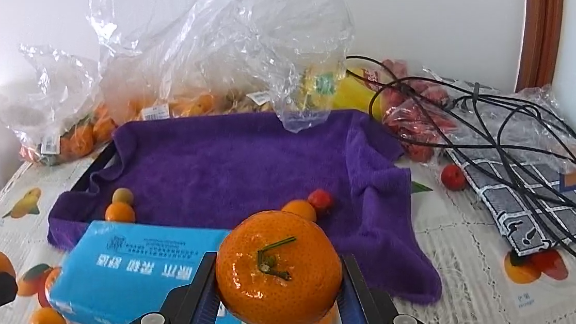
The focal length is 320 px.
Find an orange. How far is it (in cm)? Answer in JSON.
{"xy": [277, 263], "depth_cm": 9.5}
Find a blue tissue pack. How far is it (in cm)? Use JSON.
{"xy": [119, 275], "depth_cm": 18.9}
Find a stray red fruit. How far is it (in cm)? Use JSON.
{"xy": [452, 177], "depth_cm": 29.8}
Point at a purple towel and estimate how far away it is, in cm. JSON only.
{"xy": [211, 170], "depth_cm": 36.6}
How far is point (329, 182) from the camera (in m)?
0.327
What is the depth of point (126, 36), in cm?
23.6
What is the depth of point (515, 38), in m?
0.428
